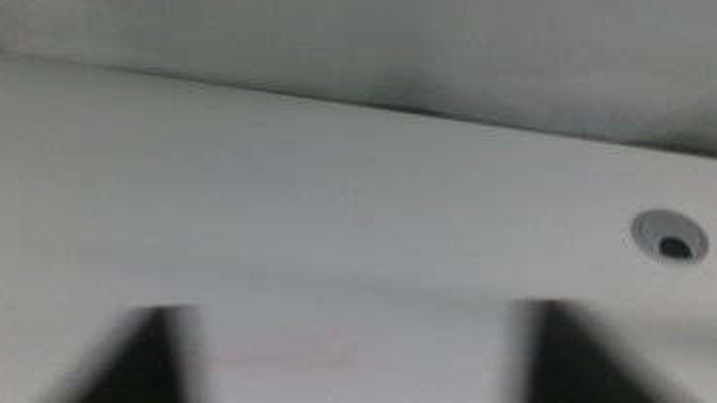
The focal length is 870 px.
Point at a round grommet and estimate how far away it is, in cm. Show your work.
Location: (667, 236)
Opposite edges: (635, 237), (706, 237)
Span in pixels = 706 - 635 = 71 px
Actual span ≈ 5.6 cm
Depth = focal length · actual span / span in pixels = 870 · 5.6 / 71 = 68.6 cm
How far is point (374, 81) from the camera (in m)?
0.76
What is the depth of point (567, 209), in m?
0.69
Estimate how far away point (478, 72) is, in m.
0.74
